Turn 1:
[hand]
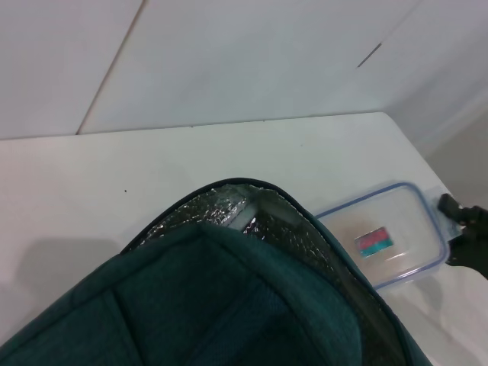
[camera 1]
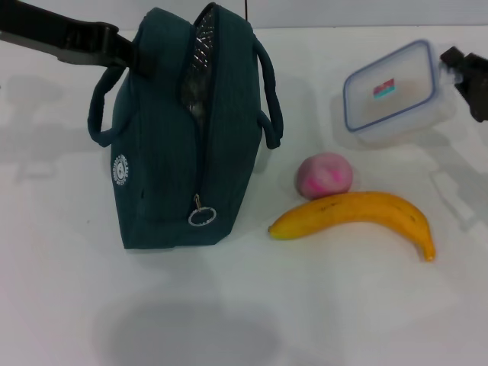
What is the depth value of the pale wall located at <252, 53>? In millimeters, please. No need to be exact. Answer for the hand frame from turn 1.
470 mm
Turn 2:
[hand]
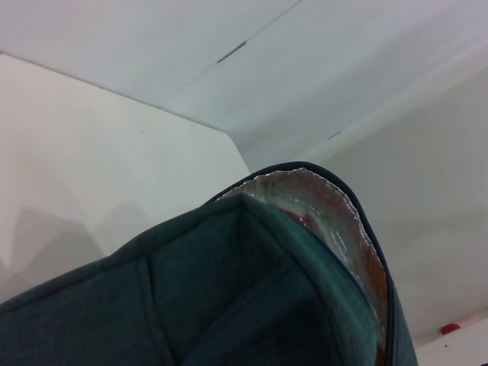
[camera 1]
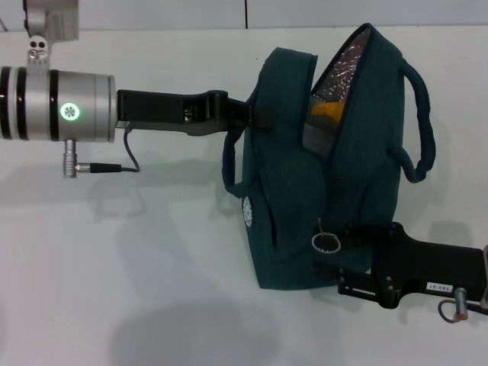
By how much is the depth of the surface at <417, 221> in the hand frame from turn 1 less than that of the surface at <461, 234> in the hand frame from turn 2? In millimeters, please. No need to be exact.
650 mm
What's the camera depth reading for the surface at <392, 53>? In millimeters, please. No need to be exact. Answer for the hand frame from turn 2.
832 mm
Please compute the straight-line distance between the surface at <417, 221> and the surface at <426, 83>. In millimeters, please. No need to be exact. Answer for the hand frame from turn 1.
291 mm
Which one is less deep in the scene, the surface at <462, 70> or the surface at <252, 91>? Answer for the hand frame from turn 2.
the surface at <252, 91>
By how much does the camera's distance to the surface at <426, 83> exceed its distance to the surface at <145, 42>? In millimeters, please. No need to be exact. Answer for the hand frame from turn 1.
483 mm
